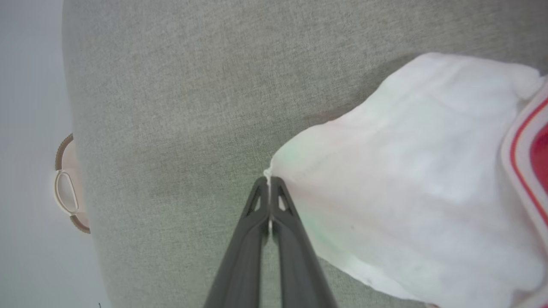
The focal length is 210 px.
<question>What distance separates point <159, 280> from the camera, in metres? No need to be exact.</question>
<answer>Depth: 0.19 m.</answer>
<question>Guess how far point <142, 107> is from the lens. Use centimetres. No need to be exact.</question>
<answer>Maybe 19 cm.</answer>
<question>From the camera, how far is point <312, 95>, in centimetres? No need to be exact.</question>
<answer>Point <312, 95> sits about 14 cm away.</answer>
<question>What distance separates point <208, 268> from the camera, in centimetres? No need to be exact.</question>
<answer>Somewhere near 17 cm.</answer>
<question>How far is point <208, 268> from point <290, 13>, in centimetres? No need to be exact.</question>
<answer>~21 cm</answer>
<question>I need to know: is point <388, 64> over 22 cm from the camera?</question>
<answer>Nope.</answer>
